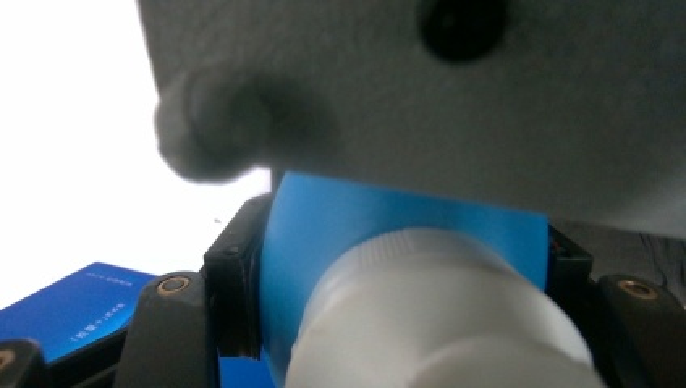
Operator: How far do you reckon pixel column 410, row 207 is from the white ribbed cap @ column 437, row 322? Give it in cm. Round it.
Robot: 3 cm
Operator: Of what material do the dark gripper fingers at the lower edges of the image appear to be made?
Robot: Black plastic
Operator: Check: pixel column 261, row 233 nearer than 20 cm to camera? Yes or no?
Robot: yes
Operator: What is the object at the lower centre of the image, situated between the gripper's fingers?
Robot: A blue container with a white cap
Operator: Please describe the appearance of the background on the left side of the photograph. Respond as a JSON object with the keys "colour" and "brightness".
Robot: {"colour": "white", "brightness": "very bright, overexposed"}
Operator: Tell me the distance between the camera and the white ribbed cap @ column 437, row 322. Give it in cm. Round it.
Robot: 5 cm
